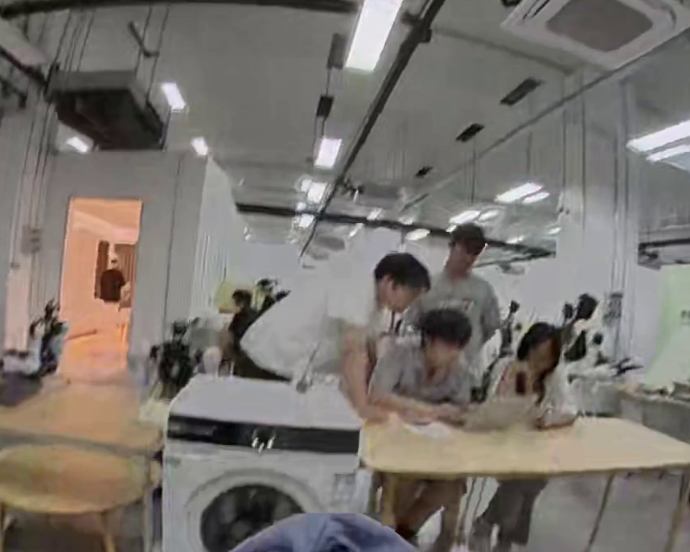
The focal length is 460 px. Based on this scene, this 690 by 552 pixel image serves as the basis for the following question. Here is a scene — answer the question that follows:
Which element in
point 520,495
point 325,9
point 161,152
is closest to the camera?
point 520,495

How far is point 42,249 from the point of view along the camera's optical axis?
547.2 centimetres

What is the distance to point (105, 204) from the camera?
227.32 inches

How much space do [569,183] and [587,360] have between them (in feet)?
11.598

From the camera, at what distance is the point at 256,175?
8740 millimetres

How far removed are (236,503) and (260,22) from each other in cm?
647.3

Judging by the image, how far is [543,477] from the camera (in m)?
1.340

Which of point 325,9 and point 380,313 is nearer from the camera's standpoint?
point 380,313

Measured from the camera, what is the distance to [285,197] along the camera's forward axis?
882.2 centimetres

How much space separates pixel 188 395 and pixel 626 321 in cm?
633.7

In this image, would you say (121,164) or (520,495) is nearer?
(520,495)

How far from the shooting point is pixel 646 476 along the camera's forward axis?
333.2cm

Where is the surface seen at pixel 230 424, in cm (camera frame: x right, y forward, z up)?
(-32.2, 120.7, -41.3)

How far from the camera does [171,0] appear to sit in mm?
3349

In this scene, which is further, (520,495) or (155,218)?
(155,218)

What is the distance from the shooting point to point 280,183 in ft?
28.870

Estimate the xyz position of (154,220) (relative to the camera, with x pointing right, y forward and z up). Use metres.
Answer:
(-2.537, 5.835, 0.821)

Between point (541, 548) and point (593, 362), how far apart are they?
6.885 feet

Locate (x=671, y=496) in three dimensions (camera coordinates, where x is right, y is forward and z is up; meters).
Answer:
(2.757, 2.849, -1.647)

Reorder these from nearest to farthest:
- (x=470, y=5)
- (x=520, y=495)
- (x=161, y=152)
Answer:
(x=520, y=495) < (x=470, y=5) < (x=161, y=152)

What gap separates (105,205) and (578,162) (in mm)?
6715

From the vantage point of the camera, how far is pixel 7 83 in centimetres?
427.2

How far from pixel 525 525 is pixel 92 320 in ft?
19.030
